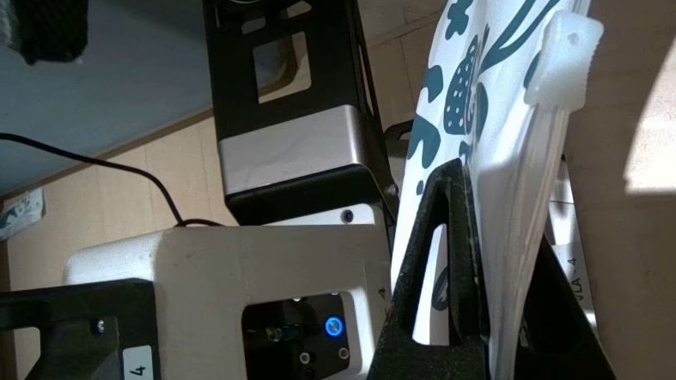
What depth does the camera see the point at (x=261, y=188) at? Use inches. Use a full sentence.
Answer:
The point at (x=261, y=188) sits 20.0 in from the camera.
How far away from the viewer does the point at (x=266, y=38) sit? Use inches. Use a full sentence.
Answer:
The point at (x=266, y=38) is at a depth of 21.2 in.
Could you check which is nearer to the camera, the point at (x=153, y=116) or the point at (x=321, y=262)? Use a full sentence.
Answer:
Of the point at (x=153, y=116) and the point at (x=321, y=262), the camera is closer to the point at (x=321, y=262).
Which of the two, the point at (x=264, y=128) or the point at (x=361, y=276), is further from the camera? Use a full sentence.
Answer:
Checking the point at (x=264, y=128) against the point at (x=361, y=276), the farther from the camera turns out to be the point at (x=264, y=128).
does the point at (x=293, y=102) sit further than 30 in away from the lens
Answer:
No
